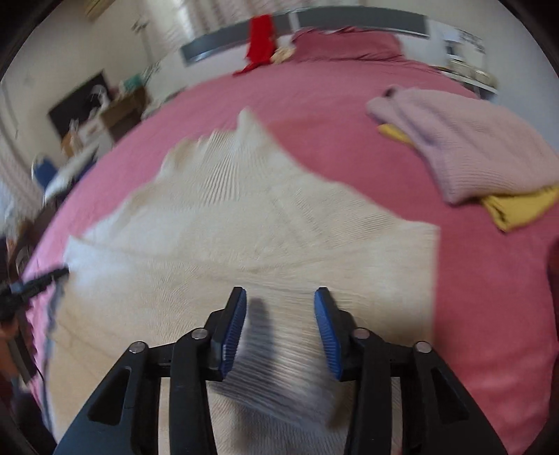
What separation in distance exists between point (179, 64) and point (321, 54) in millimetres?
1311

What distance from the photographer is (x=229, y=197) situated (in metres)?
0.25

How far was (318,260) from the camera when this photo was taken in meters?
0.16

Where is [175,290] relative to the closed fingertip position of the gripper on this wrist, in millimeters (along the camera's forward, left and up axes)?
(52, 97, -14)

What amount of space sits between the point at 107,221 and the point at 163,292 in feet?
0.80

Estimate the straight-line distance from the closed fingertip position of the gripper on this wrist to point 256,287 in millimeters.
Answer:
36

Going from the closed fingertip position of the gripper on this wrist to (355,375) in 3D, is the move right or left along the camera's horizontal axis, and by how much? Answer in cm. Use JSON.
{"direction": "right", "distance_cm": 2.5}

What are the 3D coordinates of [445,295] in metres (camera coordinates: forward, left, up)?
(0.128, -0.131, -0.047)

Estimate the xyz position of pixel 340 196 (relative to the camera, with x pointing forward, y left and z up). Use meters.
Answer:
(0.204, -0.060, 0.038)

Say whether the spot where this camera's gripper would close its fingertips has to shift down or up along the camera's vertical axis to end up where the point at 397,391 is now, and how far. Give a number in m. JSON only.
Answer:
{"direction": "down", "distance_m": 0.046}

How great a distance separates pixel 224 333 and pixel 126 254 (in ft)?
0.77

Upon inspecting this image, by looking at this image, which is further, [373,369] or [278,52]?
[278,52]

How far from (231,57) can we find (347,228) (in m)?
1.82

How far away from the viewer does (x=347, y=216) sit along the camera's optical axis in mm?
185

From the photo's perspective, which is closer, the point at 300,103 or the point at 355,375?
the point at 355,375

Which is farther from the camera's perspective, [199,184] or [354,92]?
[354,92]

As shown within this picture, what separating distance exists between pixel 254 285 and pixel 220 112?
51.5 cm

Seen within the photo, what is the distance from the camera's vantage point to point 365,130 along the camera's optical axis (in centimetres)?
29.1

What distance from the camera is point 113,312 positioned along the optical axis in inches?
7.05

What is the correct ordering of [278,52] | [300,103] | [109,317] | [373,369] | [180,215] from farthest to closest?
[278,52], [300,103], [180,215], [109,317], [373,369]

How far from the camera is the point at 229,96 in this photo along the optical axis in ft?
2.02

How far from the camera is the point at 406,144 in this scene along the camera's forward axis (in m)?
0.24

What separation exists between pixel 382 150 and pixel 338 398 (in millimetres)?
277

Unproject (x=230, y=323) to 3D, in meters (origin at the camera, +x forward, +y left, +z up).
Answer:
(0.082, 0.020, -0.036)

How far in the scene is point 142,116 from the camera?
1589 millimetres

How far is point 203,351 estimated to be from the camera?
67mm

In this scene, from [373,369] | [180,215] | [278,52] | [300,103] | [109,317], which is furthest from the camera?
[278,52]
